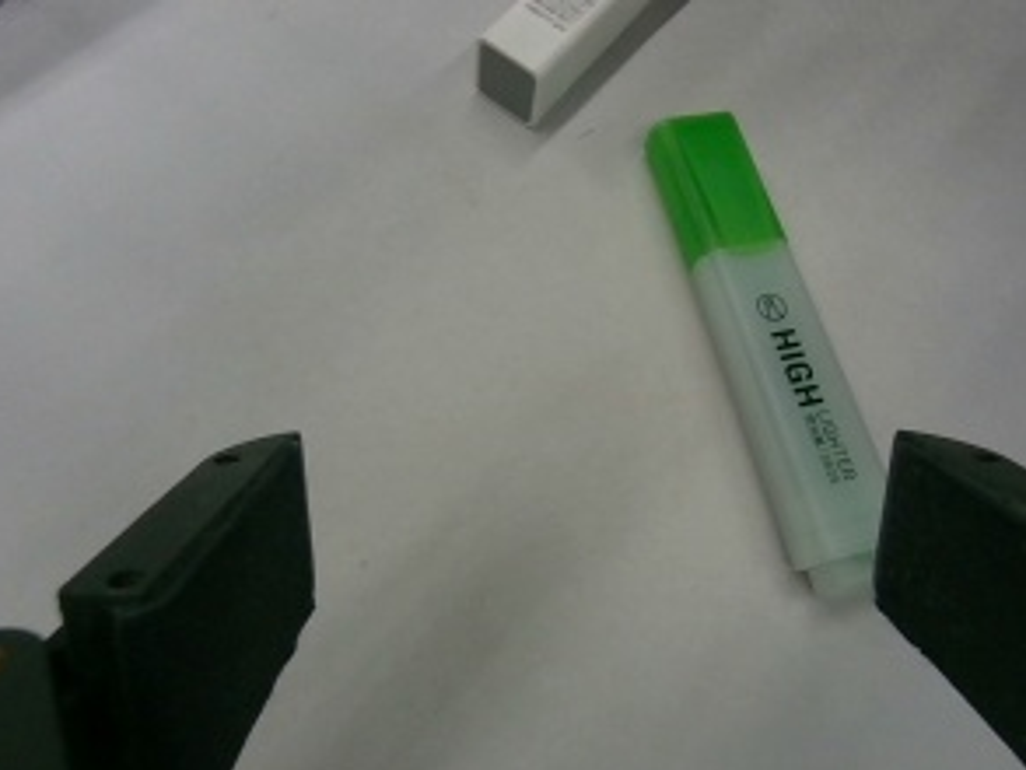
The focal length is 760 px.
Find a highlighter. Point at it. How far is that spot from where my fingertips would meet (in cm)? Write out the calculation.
Where the fingertips would meet: pixel (600, 470), depth ≈ 11.4 cm
Highlighter: pixel (817, 460), depth ≈ 16.1 cm
Forward = object depth − fingertip depth = 16.1 − 11.4 = 4.7 cm
Right of the fingertips ≈ 5.0 cm
Down from the fingertips ≈ 0.1 cm
Distance = √(forward² + right² + down²) = √(4.7² + 5.0² + 0.1²) = 6.9 cm
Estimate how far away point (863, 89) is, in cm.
22.0
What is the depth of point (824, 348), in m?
0.171
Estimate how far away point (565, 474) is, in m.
0.169
